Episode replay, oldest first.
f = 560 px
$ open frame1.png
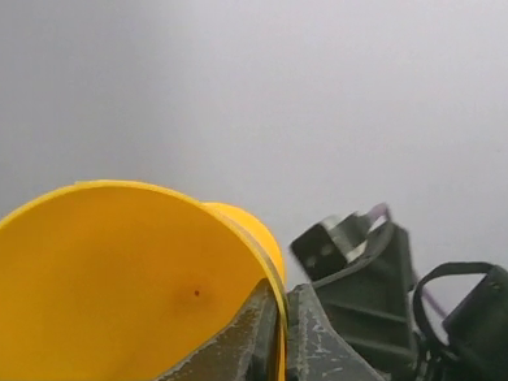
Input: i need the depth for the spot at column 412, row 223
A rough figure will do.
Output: about 68 cm
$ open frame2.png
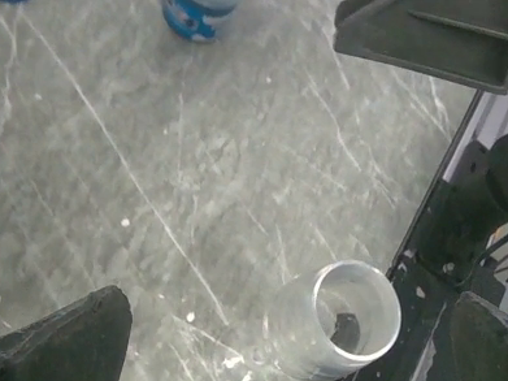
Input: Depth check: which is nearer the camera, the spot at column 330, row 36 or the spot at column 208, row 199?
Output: the spot at column 208, row 199
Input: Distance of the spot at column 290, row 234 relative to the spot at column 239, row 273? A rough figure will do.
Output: about 7 cm
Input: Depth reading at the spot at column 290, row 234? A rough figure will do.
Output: about 53 cm
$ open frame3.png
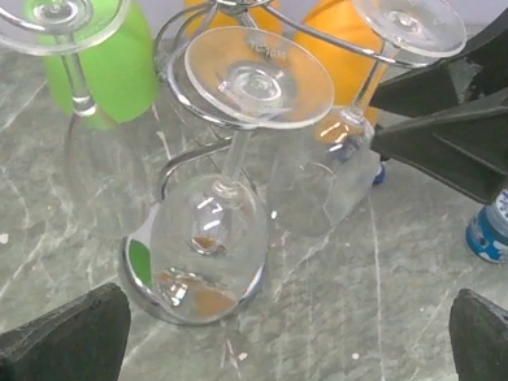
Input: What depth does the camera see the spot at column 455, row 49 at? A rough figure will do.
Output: about 30 cm
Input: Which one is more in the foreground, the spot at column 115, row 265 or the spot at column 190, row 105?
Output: the spot at column 190, row 105
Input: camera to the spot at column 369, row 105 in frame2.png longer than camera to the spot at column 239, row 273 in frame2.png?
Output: yes
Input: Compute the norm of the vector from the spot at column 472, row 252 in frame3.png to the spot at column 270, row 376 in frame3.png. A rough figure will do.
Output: about 29 cm
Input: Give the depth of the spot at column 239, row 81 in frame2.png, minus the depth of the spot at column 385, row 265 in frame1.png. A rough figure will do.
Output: 26 cm
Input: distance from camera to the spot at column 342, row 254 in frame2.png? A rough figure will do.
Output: about 54 cm
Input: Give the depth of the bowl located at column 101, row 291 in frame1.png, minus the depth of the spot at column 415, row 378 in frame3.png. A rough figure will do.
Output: -36 cm
